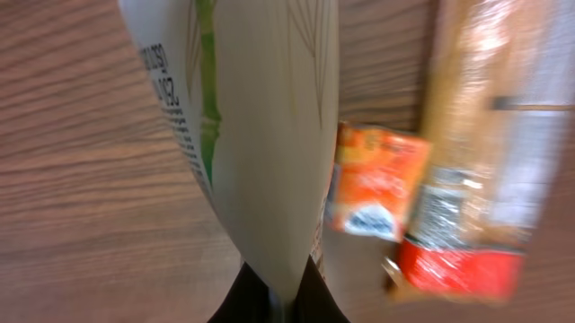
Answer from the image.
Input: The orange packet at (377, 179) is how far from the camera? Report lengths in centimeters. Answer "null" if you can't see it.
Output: 19.3 cm.
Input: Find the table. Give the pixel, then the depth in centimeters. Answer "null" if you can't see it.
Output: (81, 197), 22.0 cm
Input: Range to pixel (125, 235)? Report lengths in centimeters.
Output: 23.2 cm.
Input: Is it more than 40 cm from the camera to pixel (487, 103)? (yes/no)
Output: No.
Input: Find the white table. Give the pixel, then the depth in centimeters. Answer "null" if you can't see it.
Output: null
